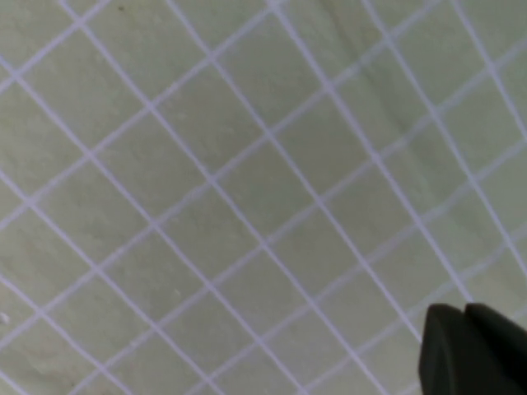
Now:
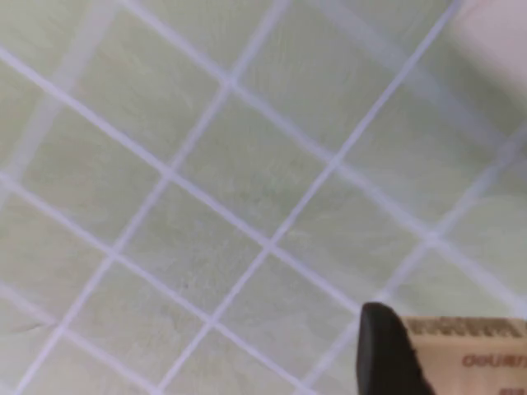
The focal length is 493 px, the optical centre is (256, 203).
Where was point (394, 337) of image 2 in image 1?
on the gripper
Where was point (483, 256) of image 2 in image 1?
out of view
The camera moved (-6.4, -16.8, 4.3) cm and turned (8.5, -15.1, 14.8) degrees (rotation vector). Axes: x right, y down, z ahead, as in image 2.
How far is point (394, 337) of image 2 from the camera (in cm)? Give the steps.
In image 1: it moves with the camera, so can't triangulate
Depth by eye: about 9.6 cm
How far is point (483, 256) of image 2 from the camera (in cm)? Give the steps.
In image 1: out of view, so can't triangulate
Depth by eye: about 20.2 cm
